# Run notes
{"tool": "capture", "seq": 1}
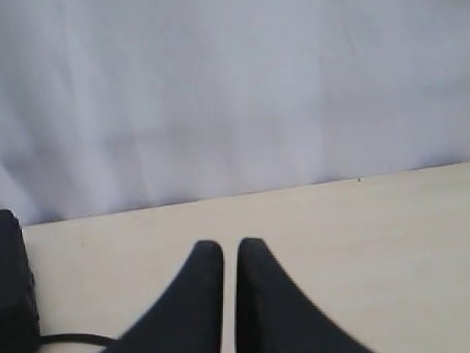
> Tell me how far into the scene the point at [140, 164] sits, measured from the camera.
74.9cm
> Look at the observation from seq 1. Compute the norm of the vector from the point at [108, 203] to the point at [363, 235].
38.3cm
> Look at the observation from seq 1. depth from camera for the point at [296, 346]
7.3cm
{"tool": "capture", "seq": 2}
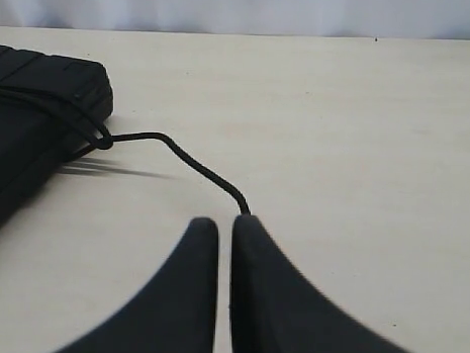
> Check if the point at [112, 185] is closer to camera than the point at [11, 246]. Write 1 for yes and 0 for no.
0
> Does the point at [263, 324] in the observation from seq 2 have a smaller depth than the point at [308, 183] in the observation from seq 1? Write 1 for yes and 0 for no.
1
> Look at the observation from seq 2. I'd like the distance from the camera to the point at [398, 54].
66.3cm
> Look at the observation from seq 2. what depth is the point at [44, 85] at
43.8cm
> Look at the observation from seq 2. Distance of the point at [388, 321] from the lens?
33.1cm
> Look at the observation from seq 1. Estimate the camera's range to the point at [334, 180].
76.3cm
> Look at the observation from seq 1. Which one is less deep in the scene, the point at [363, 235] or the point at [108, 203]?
The point at [363, 235]
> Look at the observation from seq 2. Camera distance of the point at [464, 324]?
33.1cm
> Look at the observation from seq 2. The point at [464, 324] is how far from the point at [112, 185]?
28.1cm
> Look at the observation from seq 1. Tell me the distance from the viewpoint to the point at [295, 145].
74.0cm
